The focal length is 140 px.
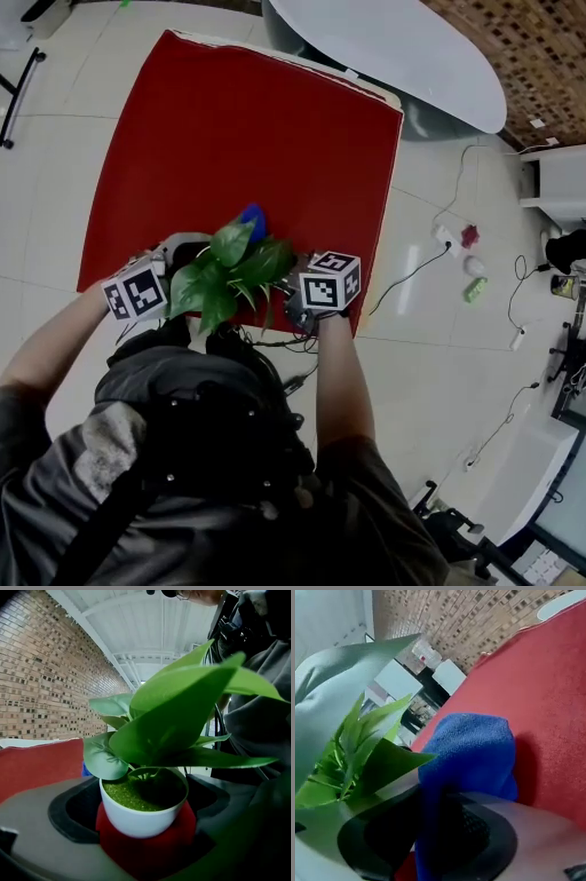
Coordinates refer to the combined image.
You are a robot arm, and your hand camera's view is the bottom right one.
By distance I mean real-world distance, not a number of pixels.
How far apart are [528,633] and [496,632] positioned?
1286 mm

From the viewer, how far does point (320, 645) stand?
203.4 centimetres

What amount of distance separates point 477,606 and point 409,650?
1844 mm

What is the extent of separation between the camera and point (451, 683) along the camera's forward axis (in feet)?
6.716

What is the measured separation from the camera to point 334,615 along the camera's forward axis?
1684 millimetres

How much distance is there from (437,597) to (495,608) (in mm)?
718

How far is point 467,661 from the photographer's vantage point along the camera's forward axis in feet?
6.135

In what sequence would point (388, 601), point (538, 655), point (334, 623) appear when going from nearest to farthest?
point (538, 655) < point (388, 601) < point (334, 623)

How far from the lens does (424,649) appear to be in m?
1.842

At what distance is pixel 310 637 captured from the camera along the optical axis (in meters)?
1.627

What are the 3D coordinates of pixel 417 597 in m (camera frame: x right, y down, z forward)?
(-0.277, -1.780, 1.278)

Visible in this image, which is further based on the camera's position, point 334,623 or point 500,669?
point 334,623

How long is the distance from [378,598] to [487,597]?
1931mm

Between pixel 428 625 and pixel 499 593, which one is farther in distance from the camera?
pixel 428 625

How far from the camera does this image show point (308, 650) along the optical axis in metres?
1.849

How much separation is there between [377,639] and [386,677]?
174.6 centimetres

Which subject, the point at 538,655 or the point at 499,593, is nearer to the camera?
the point at 538,655

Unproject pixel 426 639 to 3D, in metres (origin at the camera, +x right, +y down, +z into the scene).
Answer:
(-0.211, -1.566, 1.934)

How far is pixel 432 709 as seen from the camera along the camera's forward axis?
126.20 inches

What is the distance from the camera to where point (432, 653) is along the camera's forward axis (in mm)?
1883

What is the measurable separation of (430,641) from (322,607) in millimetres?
2130

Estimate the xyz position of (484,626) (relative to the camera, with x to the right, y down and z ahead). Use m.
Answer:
(0.510, -1.181, 1.224)

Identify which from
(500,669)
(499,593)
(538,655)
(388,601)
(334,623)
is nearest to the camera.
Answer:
(538,655)
